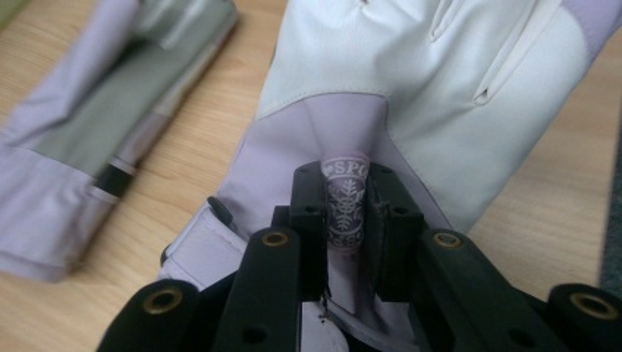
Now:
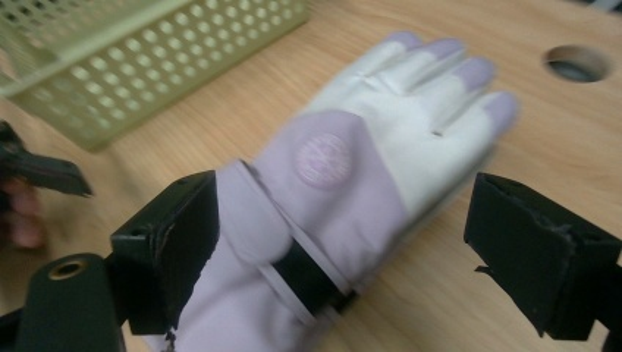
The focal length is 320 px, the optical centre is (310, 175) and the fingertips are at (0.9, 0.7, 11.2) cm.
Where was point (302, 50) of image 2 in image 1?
[58, 0]
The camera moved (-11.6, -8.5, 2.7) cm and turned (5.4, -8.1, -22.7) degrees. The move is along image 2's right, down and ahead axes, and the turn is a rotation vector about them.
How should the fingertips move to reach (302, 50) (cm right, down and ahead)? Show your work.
Same point in image 1: (58, 0)
Lens distortion: small
Without the rotation = (58, 0) rotated by (-5.4, 8.1, 22.7) degrees = (202, -16)
Disparity in x = 202 - 302 = -100 px
Pixels from centre = 202 - 310 = -108 px
Depth = (focal length · move right - pixels from centre · move ahead) / disparity = (320 · (-11.6) - (-108) · 2.7) / (-100) = (-3712 - (-291.6)) / (-100) = -3420.4 / (-100) = 34.2 cm
Right of the camera = (x - centre x) · depth / focal length = (302 - 310) · 34.2 / 320 = -0.9 cm
Down from the camera = (y - centre y) · depth / focal length = (50 - 175) · 34.2 / 320 = -13.4 cm
Offset = (right, down, depth) - fingertips = (-0.9, -13.4, 34.2) - (0.9, 0.7, 11.2) = (-1.8, -14.1, 23.0) cm
If I closed now, would that point be between the fingertips? no
